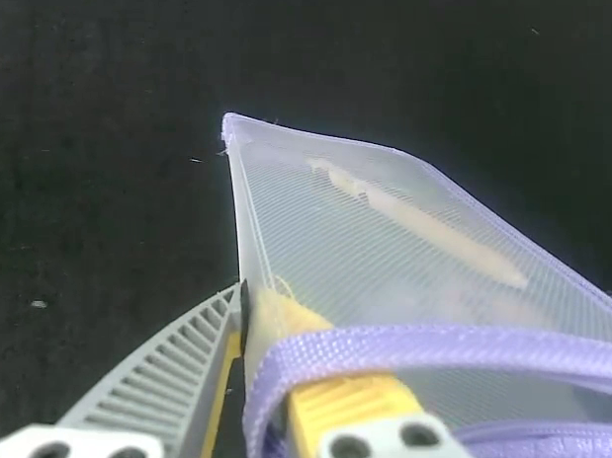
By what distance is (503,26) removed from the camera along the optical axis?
0.995ft

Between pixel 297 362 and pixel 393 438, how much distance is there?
23 mm

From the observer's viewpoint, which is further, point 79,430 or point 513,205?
point 513,205

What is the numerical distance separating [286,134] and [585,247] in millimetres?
217

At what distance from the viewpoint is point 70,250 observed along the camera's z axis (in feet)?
0.85

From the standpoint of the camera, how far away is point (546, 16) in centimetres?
30.8

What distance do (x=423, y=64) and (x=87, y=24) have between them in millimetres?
210

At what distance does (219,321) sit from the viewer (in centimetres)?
11.0

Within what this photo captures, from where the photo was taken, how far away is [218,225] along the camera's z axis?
274mm

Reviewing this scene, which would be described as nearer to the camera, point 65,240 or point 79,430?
point 79,430

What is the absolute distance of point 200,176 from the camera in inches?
10.73

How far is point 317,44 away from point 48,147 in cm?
17.4

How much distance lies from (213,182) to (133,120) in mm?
59

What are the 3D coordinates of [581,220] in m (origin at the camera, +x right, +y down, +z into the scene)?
(0.187, -0.006, 0.312)

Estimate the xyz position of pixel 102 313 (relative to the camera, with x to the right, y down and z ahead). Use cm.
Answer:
(-11.9, 5.0, 26.2)

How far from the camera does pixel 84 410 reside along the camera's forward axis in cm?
7.9

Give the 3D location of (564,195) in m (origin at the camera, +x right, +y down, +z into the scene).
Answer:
(0.174, -0.022, 0.310)

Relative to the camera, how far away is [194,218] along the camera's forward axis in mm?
271

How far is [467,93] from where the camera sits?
299 mm

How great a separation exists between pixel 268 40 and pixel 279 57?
1.2 centimetres

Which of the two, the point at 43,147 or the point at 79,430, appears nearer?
the point at 79,430
